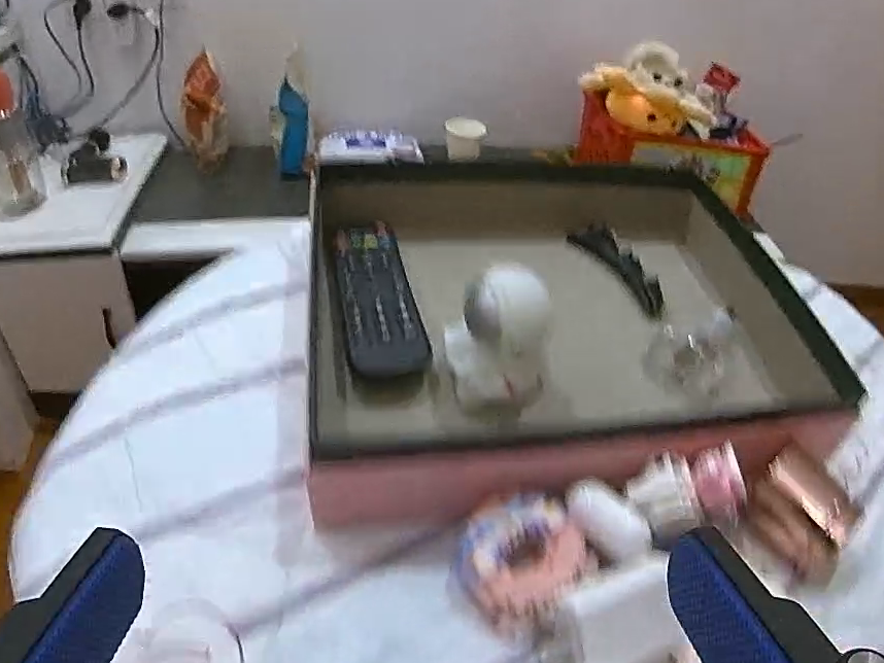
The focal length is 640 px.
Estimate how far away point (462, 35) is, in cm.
110.0
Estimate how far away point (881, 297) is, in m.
1.596
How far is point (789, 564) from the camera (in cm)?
25.3
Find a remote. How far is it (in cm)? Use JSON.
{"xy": [383, 335], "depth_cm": 33.6}
